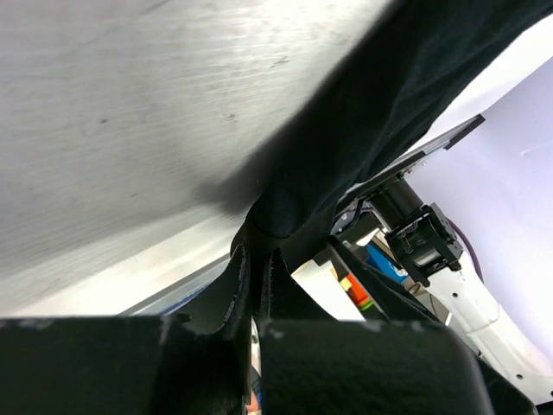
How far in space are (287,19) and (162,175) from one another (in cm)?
5.5

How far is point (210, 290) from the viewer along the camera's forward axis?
0.304 feet

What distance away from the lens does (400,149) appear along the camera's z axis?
0.579 feet

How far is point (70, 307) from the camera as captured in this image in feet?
0.497

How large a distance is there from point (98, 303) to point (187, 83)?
144mm

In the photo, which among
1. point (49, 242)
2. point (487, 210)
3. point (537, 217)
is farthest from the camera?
point (487, 210)

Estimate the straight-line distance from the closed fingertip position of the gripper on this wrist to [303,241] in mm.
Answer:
52

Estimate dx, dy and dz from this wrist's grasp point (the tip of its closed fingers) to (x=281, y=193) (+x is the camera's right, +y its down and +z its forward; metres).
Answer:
(0.008, -0.024, -0.012)

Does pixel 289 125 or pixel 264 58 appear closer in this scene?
pixel 264 58

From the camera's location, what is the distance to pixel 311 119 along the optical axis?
13.5 centimetres

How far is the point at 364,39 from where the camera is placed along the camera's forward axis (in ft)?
0.343

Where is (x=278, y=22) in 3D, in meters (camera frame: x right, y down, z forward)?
(0.001, -0.041, 0.074)

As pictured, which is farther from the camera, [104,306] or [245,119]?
[104,306]

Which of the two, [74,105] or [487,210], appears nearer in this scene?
[74,105]

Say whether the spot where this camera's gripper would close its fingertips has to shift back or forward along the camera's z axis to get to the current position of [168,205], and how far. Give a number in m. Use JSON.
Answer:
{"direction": "back", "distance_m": 0.027}

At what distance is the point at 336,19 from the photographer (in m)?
0.086

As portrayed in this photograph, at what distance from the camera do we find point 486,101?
480 mm

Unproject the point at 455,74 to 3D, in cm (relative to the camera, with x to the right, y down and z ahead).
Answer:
(7.4, -5.6, 13.7)

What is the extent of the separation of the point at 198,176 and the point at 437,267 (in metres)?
0.418

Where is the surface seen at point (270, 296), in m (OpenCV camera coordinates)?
(-0.001, 0.022, 0.088)

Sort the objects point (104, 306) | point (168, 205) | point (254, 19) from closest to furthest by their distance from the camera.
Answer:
point (254, 19) → point (168, 205) → point (104, 306)

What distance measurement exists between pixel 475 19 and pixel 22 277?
164 mm

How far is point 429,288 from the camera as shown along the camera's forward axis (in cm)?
45.9

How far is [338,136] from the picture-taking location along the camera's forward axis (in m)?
0.124

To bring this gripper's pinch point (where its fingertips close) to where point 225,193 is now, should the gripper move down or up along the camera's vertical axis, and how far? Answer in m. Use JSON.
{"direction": "up", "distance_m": 0.025}

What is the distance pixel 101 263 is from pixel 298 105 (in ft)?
0.310
